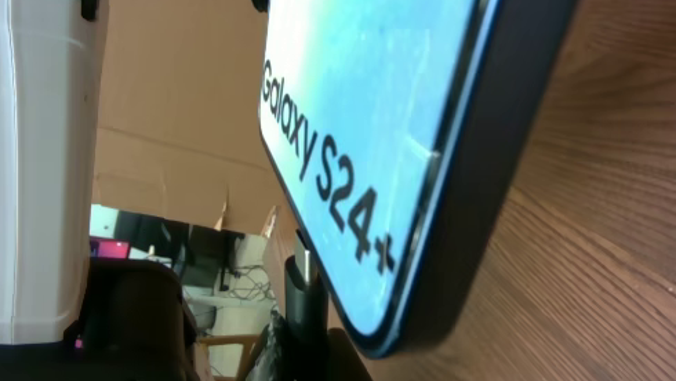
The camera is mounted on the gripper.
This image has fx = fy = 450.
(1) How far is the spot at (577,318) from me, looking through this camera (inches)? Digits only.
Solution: 12.9
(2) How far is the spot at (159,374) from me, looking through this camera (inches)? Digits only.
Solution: 10.0
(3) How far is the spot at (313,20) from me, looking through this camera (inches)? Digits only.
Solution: 2.6
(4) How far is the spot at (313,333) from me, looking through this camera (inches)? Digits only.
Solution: 3.3
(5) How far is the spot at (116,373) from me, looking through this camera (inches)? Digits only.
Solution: 9.6
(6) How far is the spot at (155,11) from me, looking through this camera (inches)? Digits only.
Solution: 32.2
